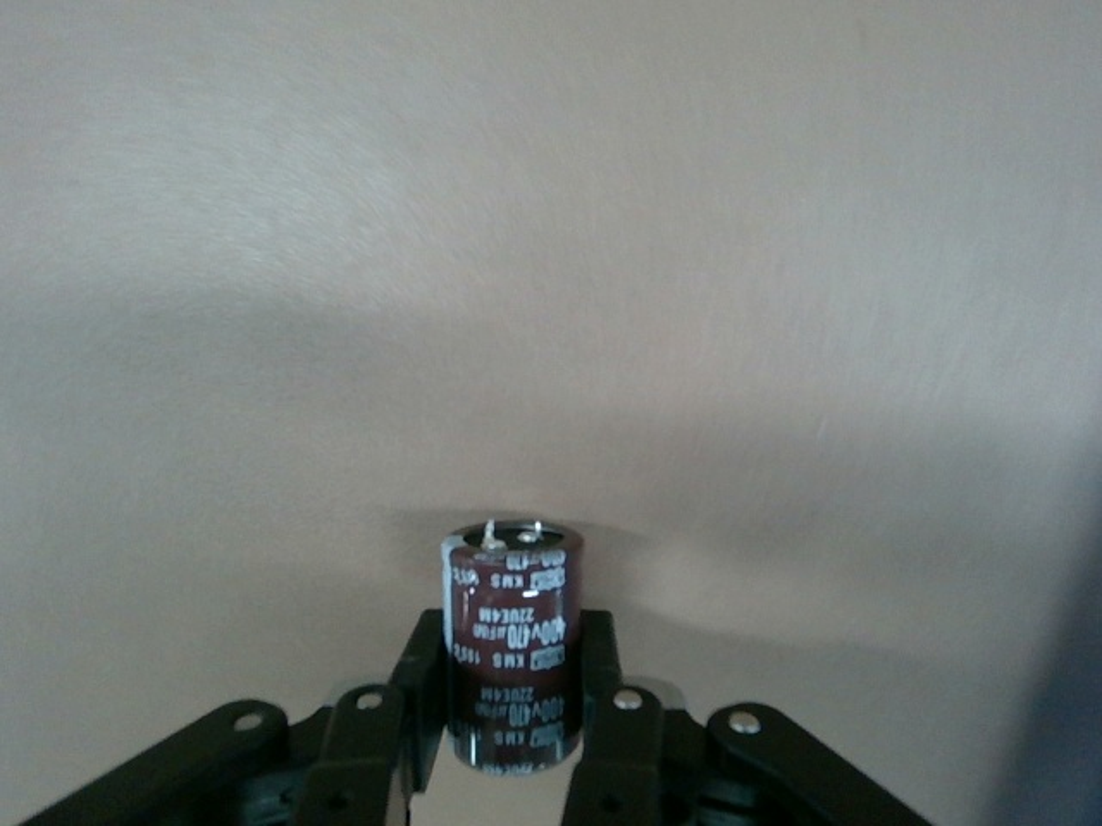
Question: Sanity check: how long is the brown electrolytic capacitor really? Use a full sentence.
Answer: The estimated length of the brown electrolytic capacitor is 5.0 centimetres.

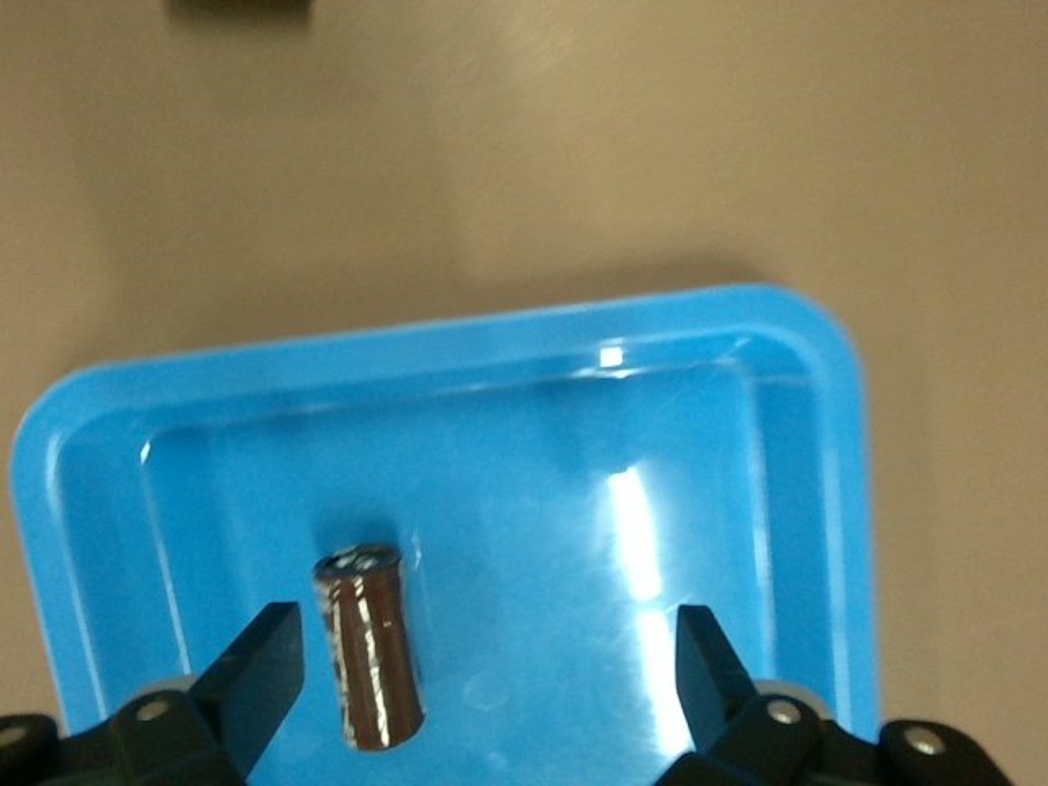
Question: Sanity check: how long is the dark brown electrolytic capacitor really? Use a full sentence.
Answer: The estimated length of the dark brown electrolytic capacitor is 6.6 centimetres.

